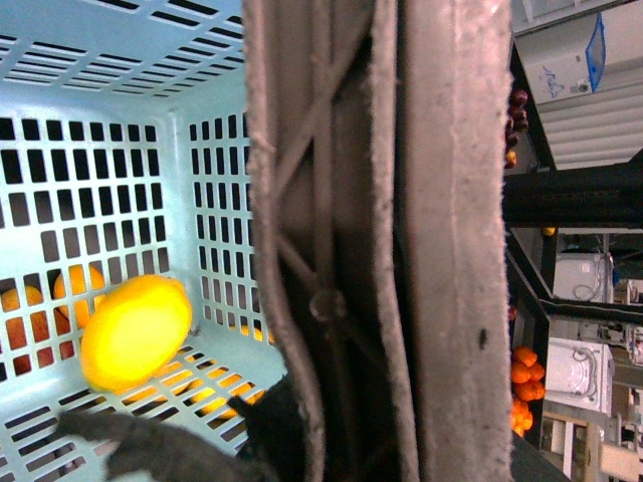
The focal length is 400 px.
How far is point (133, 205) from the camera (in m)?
0.311
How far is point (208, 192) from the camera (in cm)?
32.4
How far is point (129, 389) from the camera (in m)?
0.298
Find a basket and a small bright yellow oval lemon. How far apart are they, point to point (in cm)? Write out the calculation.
Basket: at (124, 133), depth ≈ 30.2 cm
Small bright yellow oval lemon: at (139, 326), depth ≈ 29.2 cm
Gap in the image plane ≈ 14.6 cm
Depth gap = 30.2 - 29.2 = 1.0 cm
Total distance = √(gap in the image plane² + depth gap²) = √(14.6² + 1.0²) = 14.6 cm
